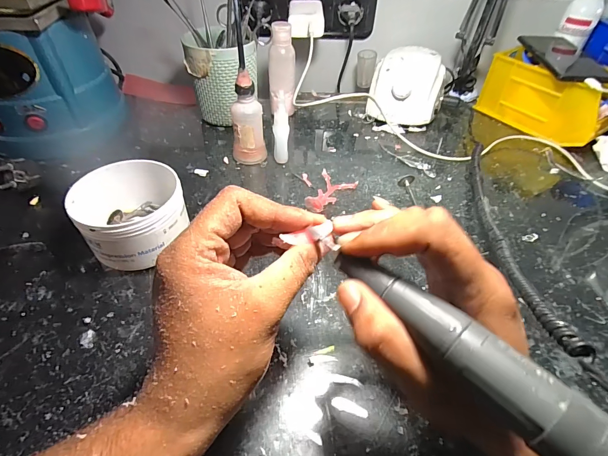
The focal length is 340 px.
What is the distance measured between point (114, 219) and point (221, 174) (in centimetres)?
13.5

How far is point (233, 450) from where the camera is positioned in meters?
0.219

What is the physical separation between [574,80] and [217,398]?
0.550 metres

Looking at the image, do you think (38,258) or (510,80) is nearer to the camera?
(38,258)

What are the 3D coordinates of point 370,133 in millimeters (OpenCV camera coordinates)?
(98, -140, 504)

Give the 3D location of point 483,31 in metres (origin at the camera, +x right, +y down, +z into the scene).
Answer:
(0.263, -0.287, 0.501)

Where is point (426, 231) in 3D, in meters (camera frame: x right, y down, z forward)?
(0.054, 0.002, 0.152)

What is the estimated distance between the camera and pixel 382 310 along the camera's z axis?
16.0 centimetres

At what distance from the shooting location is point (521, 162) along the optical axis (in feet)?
1.532

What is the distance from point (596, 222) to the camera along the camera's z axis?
381mm

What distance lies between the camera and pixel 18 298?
287 millimetres

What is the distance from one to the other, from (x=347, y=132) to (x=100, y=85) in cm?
32.6

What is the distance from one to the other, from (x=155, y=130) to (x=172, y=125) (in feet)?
0.090

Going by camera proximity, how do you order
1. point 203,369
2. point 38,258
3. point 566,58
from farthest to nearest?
point 566,58 > point 38,258 > point 203,369

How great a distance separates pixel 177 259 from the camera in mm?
167

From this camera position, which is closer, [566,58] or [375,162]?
[375,162]

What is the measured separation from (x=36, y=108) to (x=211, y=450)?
400mm

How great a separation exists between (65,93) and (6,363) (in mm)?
294

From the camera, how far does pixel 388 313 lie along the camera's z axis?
159mm

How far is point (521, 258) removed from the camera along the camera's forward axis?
342 mm

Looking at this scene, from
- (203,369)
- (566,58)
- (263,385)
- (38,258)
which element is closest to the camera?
(203,369)

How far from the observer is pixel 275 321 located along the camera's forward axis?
176 millimetres
